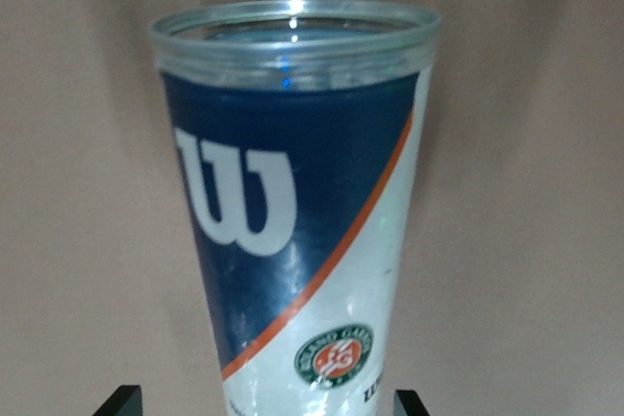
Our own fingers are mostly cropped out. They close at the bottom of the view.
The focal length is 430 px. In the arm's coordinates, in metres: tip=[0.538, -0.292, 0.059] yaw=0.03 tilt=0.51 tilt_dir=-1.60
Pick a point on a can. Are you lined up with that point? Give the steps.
Can: at (292, 237)
Going straight down, the gripper lands at: (268, 414)
Error right in the picture ≈ 0.012 m
Error up in the picture ≈ 0.085 m
Picture right, in the arm's axes = (cos(yaw), sin(yaw)) = (cos(0.03), sin(0.03)) = (1.000, 0.030)
Picture up, in the arm's axes = (-sin(yaw), cos(yaw)) = (-0.030, 1.000)
Move = error right × picture right + error up × picture up = 0.012 × (1.000, 0.030) + 0.085 × (-0.030, 1.000) = (0.009, 0.085) m
Target = tip + move = (0.538, -0.292) + (0.009, 0.085) = (0.547, -0.207) m
Length of the move = √(0.009² + 0.085²) = 0.085 m
Lined up (within 0.02 m)? 0.085 ≥ 0.02, so no
